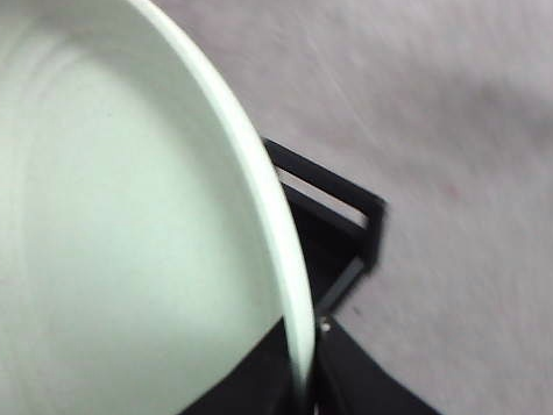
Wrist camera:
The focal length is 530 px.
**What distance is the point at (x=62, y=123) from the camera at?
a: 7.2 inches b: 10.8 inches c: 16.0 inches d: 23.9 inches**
a

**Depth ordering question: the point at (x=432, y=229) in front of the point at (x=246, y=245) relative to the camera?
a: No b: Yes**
a

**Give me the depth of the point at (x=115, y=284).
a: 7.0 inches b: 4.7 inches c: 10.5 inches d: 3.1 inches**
a

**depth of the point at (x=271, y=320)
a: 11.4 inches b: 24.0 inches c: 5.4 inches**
c

